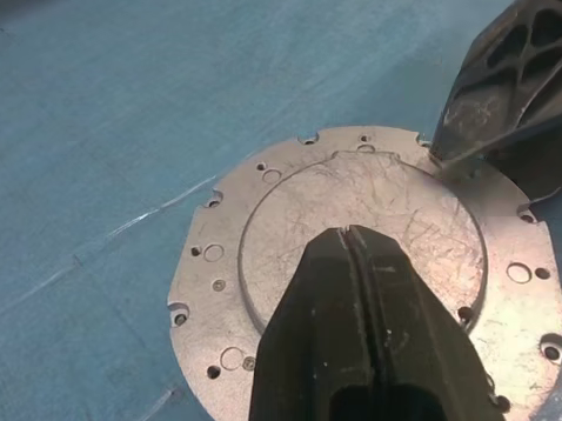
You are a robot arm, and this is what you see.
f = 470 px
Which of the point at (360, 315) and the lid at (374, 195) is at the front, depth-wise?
The point at (360, 315)

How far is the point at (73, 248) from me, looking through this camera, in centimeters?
17.9cm

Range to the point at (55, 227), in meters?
0.188m

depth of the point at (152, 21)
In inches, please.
11.2in

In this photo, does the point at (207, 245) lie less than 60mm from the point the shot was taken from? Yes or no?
No

